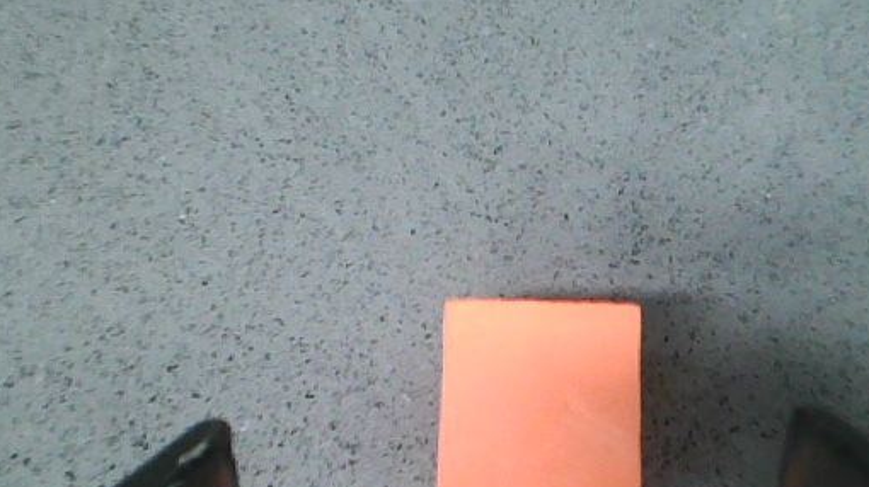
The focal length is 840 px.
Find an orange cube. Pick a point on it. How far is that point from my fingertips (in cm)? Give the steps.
Where the fingertips would meet: pixel (528, 477), depth ≈ 11.7 cm
Orange cube: pixel (540, 390), depth ≈ 24.4 cm
Forward = object depth - fingertip depth = 24.4 - 11.7 = 12.7 cm
Right of the fingertips ≈ 0.7 cm
Down from the fingertips ≈ 1.0 cm
Total distance = √(forward² + right² + down²) = √(12.7² + 0.7² + 1.0²) = 12.8 cm
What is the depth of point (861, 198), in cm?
32.3
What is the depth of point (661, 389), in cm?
30.3
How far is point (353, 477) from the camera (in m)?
0.30
